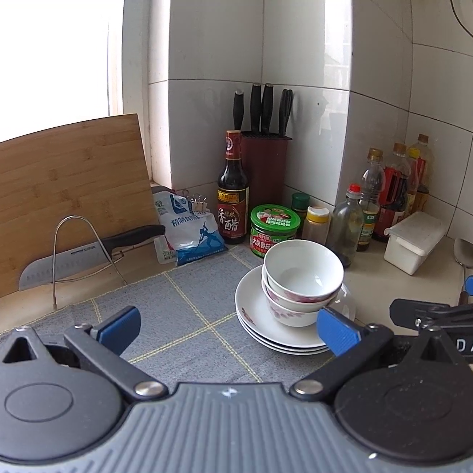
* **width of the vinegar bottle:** 6 centimetres.
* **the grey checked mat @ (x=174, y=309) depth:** 43 centimetres.
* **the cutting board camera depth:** 38 centimetres.
